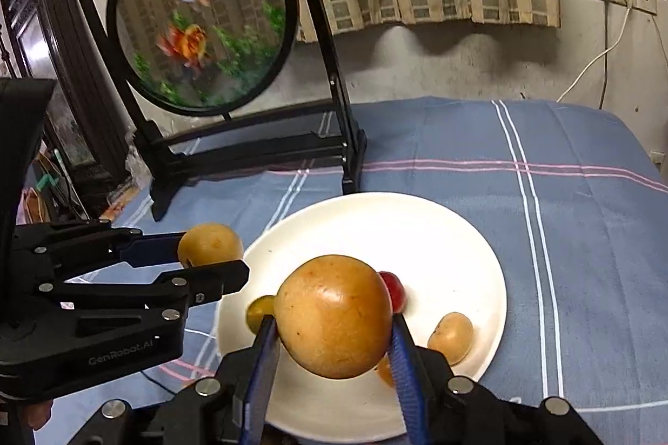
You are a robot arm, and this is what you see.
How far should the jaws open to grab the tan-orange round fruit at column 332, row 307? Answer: Roughly 0.039 meters
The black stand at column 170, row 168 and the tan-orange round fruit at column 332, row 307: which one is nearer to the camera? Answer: The tan-orange round fruit
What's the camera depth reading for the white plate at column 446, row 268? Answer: Roughly 0.298 meters
